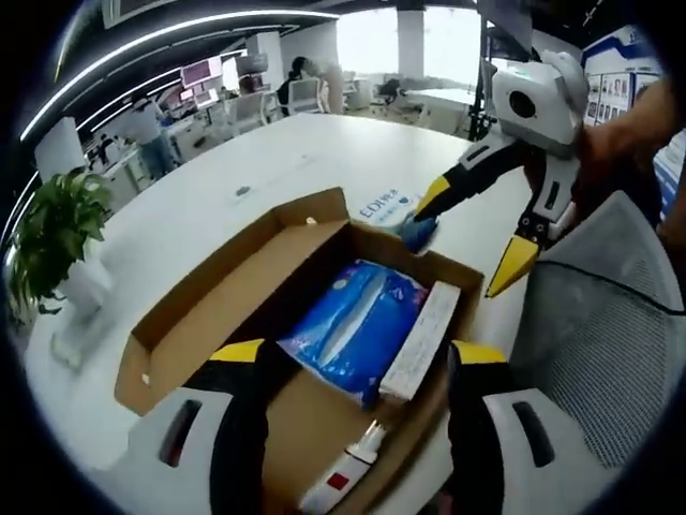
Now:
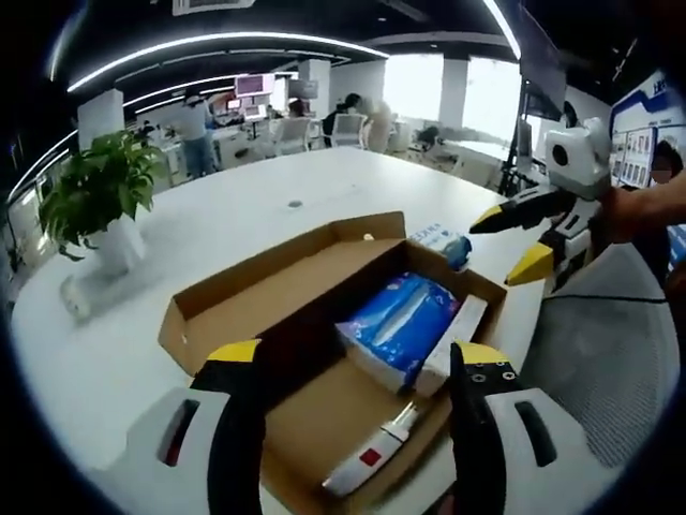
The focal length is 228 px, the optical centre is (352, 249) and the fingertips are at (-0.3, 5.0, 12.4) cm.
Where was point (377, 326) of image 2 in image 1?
[322, 341]
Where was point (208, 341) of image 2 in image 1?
[169, 374]
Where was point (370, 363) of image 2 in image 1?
[322, 382]
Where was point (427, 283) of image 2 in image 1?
[383, 272]
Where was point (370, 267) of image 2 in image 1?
[312, 261]
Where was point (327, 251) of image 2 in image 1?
[272, 243]
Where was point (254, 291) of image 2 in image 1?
[204, 304]
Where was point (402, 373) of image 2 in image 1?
[358, 395]
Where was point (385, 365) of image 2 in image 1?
[336, 388]
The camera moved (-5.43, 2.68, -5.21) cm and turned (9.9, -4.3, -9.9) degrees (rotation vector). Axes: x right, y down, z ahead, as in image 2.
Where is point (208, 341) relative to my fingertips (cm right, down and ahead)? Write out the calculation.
Same point in image 1: (169, 374)
Lens distortion: too large to triangulate
Estimated depth ≈ 17.8 cm
Right of the camera ≈ -14.2 cm
Down from the camera ≈ 9.1 cm
From the fingertips = (right, down, depth) - fingertips = (-14.2, 9.1, 17.8) - (-0.3, 5.0, 12.4) = (-13.9, 4.1, 5.4) cm
Between the fingers? no
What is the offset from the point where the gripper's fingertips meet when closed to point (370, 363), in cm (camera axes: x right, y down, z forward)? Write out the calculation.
Same point in image 1: (322, 382)
Lens distortion: too large to triangulate
Estimated depth ≈ 21.4 cm
Right of the camera ≈ 1.8 cm
Down from the camera ≈ 11.7 cm
From the fingertips = (right, down, depth) - fingertips = (1.8, 11.7, 21.4) - (-0.3, 5.0, 12.4) = (2.1, 6.7, 9.0) cm
Between the fingers? no
